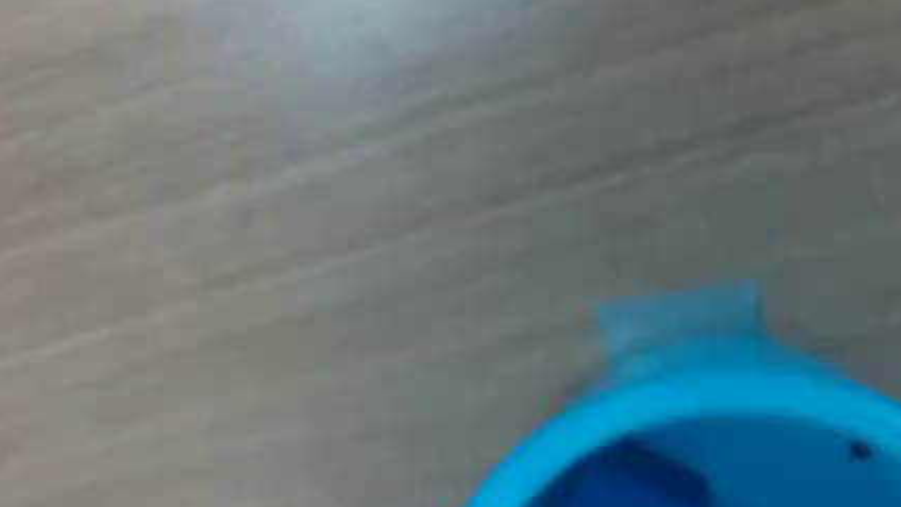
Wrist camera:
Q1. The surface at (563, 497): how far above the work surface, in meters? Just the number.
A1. 0.017

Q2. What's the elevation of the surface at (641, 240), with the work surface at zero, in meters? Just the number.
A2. 0.000

